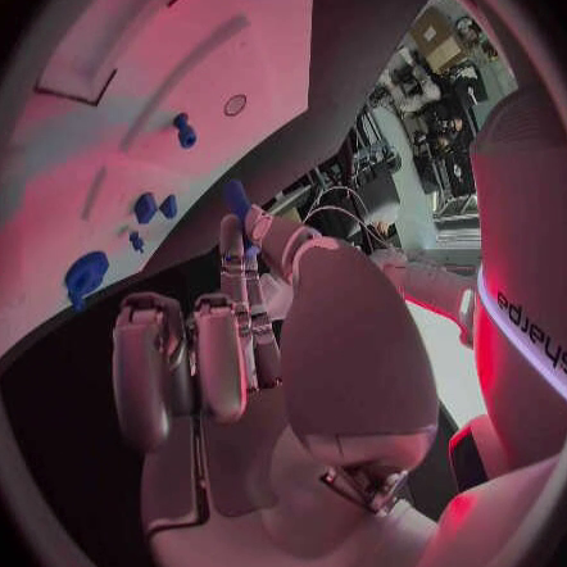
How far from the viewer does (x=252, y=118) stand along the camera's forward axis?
0.512ft

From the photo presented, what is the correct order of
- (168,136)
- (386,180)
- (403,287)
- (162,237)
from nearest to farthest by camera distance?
(168,136) → (162,237) → (403,287) → (386,180)

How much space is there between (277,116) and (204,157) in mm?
100

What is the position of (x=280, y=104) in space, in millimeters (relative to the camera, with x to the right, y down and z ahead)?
(-5, -168, 161)

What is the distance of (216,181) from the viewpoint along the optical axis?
23.8cm

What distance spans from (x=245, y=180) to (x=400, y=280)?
1.378 ft

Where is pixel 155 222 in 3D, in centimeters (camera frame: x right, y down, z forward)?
(-18.1, -6.9, 20.0)

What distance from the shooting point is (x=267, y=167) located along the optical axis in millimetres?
322

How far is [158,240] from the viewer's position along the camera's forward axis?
0.256 metres

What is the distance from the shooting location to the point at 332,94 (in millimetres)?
192

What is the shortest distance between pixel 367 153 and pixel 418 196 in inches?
75.25

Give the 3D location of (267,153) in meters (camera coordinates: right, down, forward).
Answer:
(-0.028, -0.179, 0.264)

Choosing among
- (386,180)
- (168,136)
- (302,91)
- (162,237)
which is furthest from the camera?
(386,180)

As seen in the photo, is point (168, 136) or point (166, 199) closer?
point (168, 136)

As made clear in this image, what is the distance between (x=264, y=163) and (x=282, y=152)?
0.040m

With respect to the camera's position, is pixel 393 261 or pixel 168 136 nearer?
pixel 168 136

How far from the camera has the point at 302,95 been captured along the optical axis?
165 millimetres

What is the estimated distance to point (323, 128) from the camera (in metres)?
0.298

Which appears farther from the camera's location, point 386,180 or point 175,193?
point 386,180

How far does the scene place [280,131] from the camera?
22.1 cm

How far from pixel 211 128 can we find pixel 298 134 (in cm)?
18.9

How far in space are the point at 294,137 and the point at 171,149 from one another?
0.223 metres

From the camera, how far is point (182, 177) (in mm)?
165
